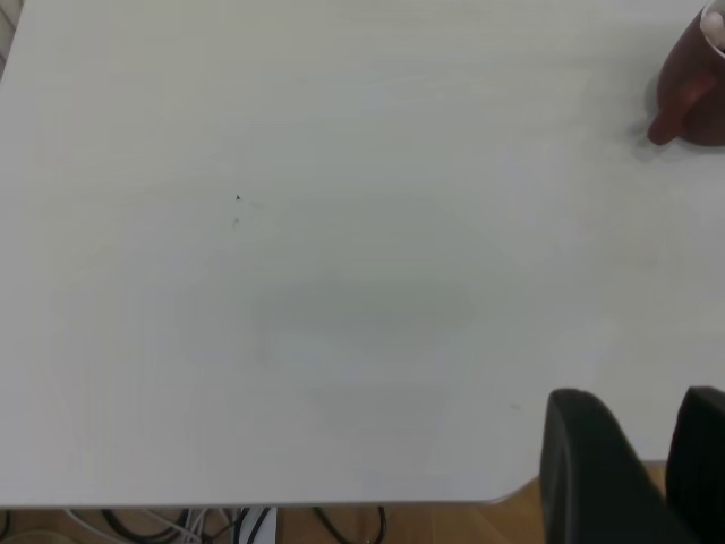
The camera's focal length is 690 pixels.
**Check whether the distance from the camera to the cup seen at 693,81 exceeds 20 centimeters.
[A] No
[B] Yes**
[B] Yes

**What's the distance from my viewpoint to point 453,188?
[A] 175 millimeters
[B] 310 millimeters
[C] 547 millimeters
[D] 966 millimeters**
[C] 547 millimeters

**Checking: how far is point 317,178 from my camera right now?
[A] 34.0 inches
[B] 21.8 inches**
[B] 21.8 inches

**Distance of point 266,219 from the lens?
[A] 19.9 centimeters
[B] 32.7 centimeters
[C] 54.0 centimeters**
[C] 54.0 centimeters

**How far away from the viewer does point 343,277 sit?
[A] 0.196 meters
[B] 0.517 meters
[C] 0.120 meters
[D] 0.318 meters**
[B] 0.517 meters

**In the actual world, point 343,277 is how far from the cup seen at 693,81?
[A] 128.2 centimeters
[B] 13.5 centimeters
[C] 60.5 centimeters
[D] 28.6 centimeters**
[D] 28.6 centimeters

